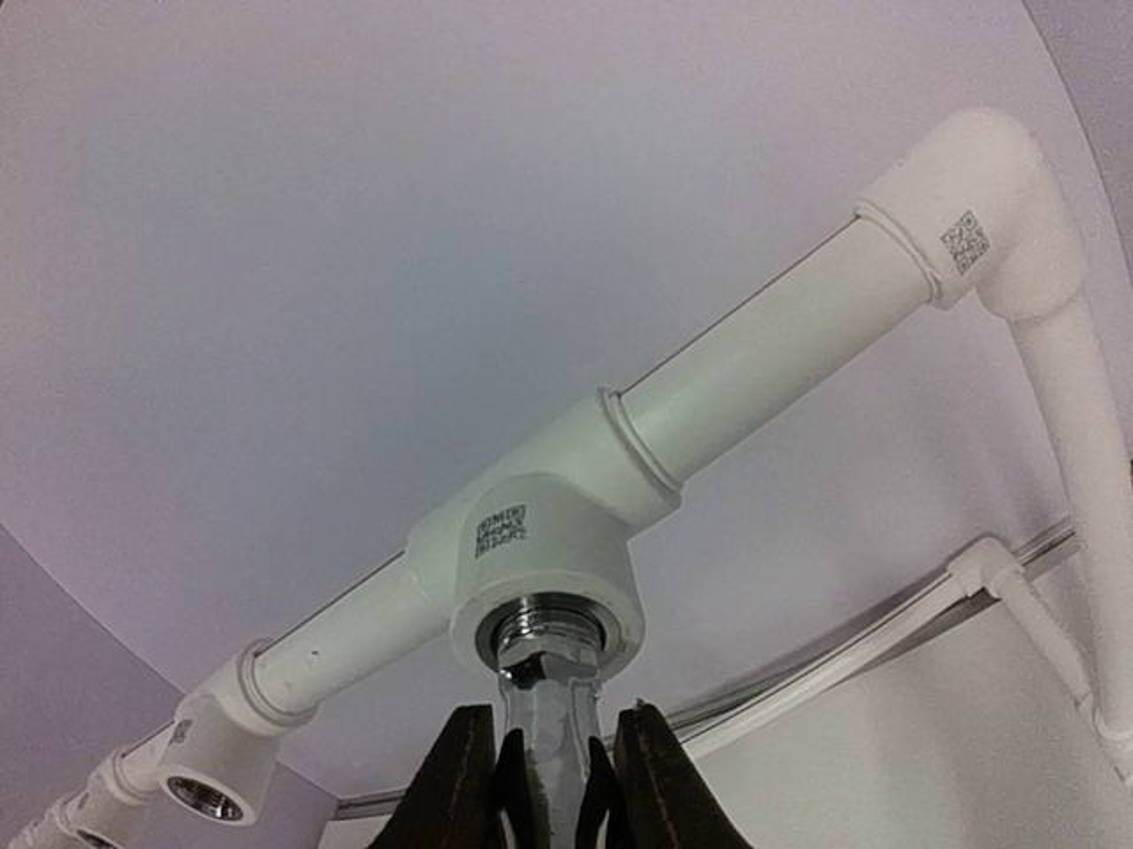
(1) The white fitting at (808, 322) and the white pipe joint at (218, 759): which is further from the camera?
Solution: white pipe joint
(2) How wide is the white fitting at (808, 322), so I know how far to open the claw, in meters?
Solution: 0.023
